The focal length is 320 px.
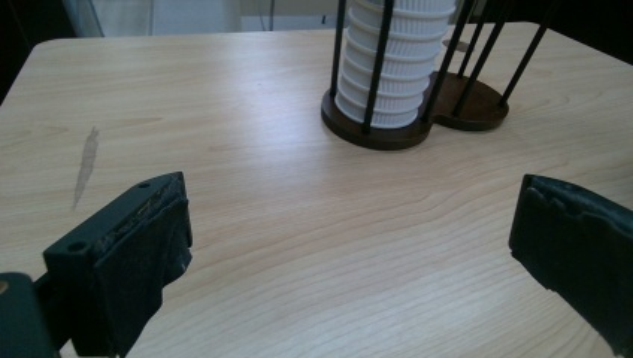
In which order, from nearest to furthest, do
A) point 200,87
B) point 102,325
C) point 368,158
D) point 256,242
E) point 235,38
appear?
point 102,325, point 256,242, point 368,158, point 200,87, point 235,38

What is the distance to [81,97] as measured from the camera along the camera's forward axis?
0.975 feet

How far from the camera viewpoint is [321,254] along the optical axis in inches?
7.87

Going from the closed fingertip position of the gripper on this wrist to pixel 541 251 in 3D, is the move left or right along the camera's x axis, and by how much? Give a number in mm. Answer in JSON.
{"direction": "right", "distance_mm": 45}

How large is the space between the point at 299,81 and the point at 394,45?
0.146 meters

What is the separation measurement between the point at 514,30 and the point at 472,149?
422 millimetres

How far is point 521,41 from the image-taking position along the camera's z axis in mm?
535

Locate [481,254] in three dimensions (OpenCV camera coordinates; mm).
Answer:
(109, 50, 210)

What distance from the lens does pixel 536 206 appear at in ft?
0.258

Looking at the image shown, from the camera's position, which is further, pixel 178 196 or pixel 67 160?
pixel 67 160

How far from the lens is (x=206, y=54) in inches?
15.28

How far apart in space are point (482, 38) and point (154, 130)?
517mm

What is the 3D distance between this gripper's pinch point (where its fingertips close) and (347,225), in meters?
0.109

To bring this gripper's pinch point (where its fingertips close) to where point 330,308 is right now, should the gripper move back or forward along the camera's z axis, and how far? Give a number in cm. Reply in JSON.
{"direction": "forward", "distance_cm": 6.3}

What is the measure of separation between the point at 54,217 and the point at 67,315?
18.9 centimetres

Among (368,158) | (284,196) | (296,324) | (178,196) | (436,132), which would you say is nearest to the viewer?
(178,196)

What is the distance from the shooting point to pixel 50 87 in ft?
0.998

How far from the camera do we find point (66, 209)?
8.12 inches

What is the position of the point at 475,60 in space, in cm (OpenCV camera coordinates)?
(22.7, -16.7, 45.5)

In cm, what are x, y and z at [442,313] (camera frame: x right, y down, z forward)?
(7.1, 7.6, 17.9)

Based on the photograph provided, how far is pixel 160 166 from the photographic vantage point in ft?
0.795

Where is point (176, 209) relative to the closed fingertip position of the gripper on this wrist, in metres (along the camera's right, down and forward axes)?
(-0.044, 0.001, -0.034)

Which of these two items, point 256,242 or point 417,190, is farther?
point 417,190

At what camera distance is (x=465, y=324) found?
6.90 inches

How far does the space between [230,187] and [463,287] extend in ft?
0.545

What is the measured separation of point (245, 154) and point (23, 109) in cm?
19.9

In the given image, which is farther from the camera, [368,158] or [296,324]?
[368,158]
